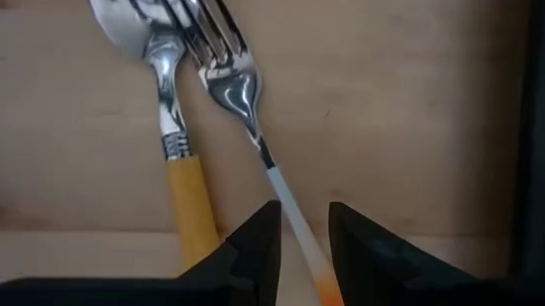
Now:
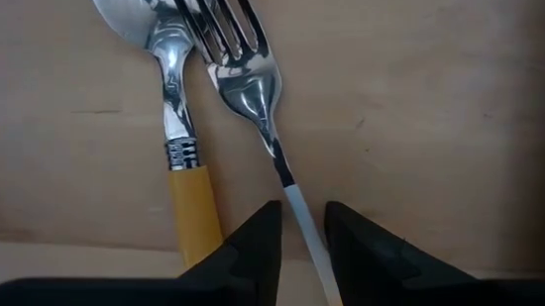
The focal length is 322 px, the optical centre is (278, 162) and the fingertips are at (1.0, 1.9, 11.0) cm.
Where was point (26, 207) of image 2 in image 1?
[39, 200]
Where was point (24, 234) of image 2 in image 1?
[38, 223]
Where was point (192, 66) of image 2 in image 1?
[183, 72]
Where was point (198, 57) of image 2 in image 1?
[189, 63]
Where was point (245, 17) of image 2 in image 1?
[228, 27]
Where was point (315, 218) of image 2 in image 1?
[295, 197]
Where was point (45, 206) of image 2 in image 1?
[55, 198]
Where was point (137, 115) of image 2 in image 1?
[136, 116]
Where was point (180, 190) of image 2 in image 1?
[175, 177]
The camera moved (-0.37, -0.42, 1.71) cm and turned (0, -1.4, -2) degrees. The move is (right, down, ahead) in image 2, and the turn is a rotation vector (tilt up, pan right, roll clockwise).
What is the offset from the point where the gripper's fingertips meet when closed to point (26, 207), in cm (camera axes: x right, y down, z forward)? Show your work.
Match in image 1: (39, 200)
Lens distortion: small
With the camera's turn undone = (39, 200) rotated by (0, 1.4, 2) degrees = (50, 191)
Parallax in x = 50 - 26 = 24 px
Pixels from centre = 50 - 278 = -228 px
Depth = (focal length * move right - pixels from centre * move ahead) / parallax = (322 * (-0.37) - (-228) * 1.71) / 24 = (-119.14 - (-389.88)) / 24 = 270.74 / 24 = 11.3 cm
Right of the camera ≈ -9.0 cm
Down from the camera ≈ 1.6 cm
Offset = (right, down, depth) - fingertips = (-9.0, 1.6, 11.3) - (1.0, 1.9, 11.0) = (-10.0, -0.3, 0.3) cm
Between the fingers? no
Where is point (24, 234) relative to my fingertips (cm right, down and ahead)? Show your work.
Match in image 1: (38, 223)
Lens distortion: small
With the camera's turn undone = (38, 223) rotated by (0, 1.4, 2) degrees = (48, 214)
Parallax in x = 48 - 24 = 24 px
Pixels from centre = 48 - 278 = -230 px
Depth = (focal length * move right - pixels from centre * move ahead) / parallax = (322 * (-0.37) - (-230) * 1.71) / 24 = (-119.14 - (-393.3)) / 24 = 274.16 / 24 = 11.4 cm
Right of the camera ≈ -9.2 cm
Down from the camera ≈ 2.6 cm
Offset = (right, down, depth) - fingertips = (-9.2, 2.6, 11.4) - (1.0, 1.9, 11.0) = (-10.2, 0.7, 0.4) cm
Between the fingers? no
